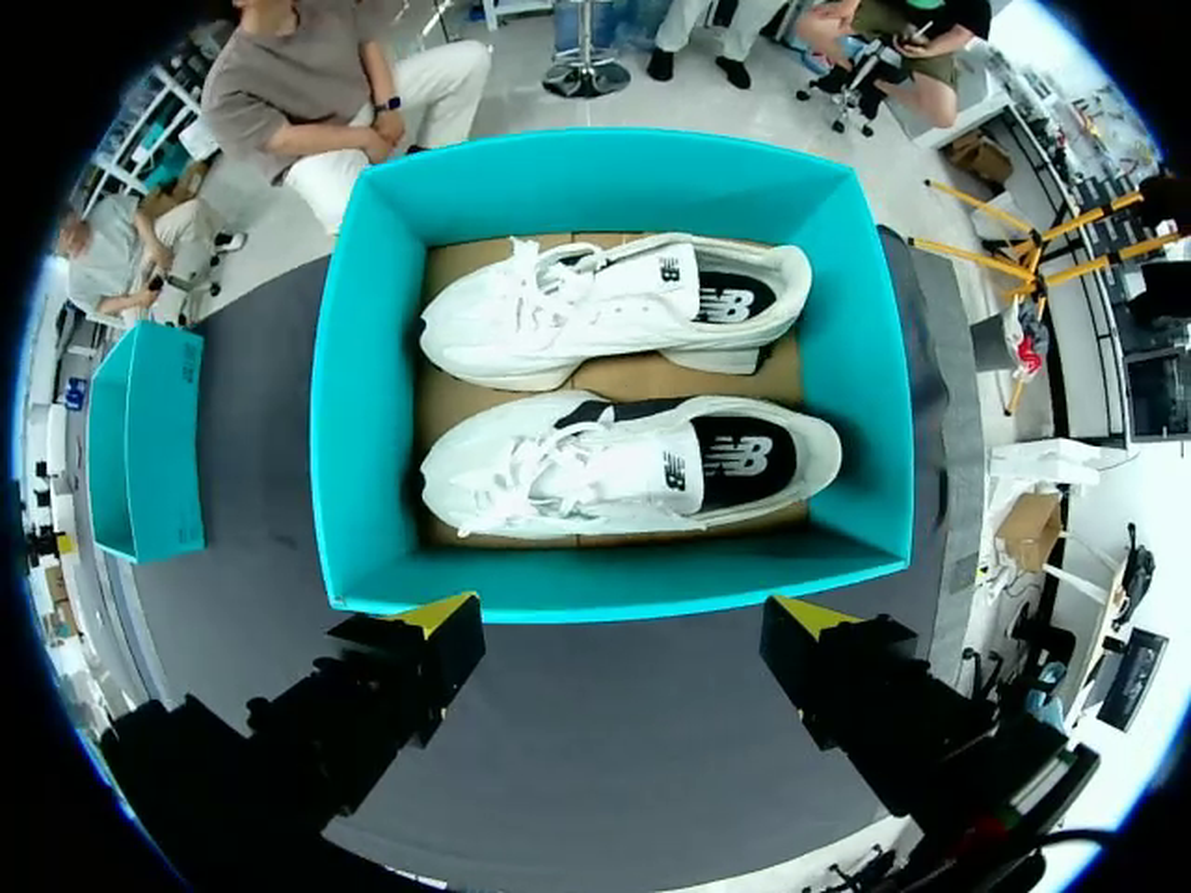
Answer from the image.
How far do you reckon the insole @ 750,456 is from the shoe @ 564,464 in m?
0.136
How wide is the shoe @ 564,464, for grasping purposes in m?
0.083
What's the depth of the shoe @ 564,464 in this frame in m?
0.231
